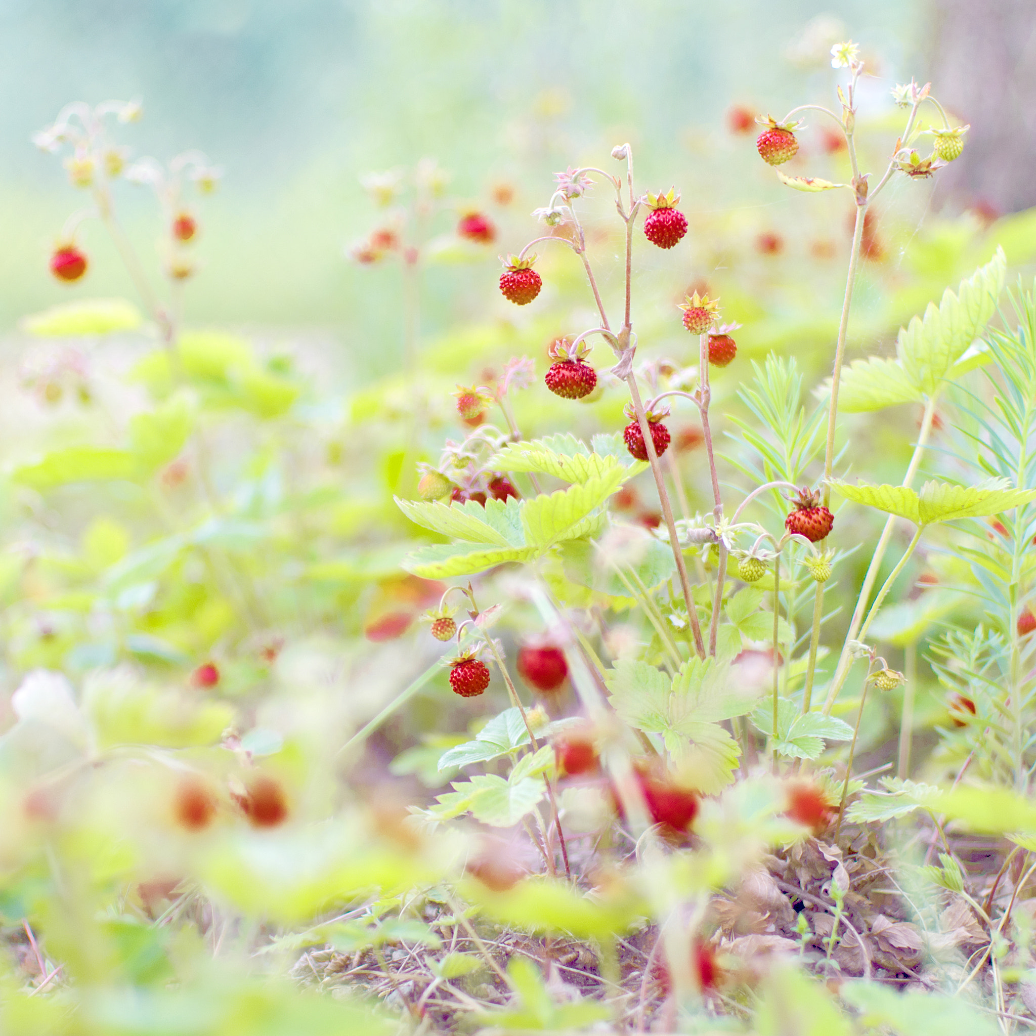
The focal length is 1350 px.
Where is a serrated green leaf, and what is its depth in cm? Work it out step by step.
Location: (950, 327)
Endpoints: (908, 377), (1004, 258)
Span in pixels = √((1004 - 908)² + (377 - 258)²) = 153 px
Actual span ≈ 3.7 cm
Distance = focal length · actual span / span in pixels = 1350 · 3.7 / 153 = 32.6 cm
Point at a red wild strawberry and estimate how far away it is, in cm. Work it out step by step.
Location: (668, 802)
Endpoints: (636, 771), (690, 825)
Span in pixels = √((690 - 636)² + (825 - 771)²) = 76 px
Actual span ≈ 1.7 cm
Distance = focal length · actual span / span in pixels = 1350 · 1.7 / 76 = 30.2 cm
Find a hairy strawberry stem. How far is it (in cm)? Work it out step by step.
Location: (876, 563)
Endpoints: (824, 712), (936, 392)
Span in pixels = √((936 - 824)² + (712 - 392)²) = 339 px
Actual span ≈ 8.3 cm
Distance = focal length · actual span / span in pixels = 1350 · 8.3 / 339 = 33.1 cm
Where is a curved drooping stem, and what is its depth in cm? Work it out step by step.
Location: (716, 490)
Endpoints: (703, 335), (713, 652)
Span in pixels = √((713 - 703)² + (652 - 335)²) = 317 px
Actual span ≈ 7.5 cm
Distance = focal length · actual span / span in pixels = 1350 · 7.5 / 317 = 31.9 cm
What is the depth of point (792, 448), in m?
0.342
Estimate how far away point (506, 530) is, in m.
0.314
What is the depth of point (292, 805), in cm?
26.6
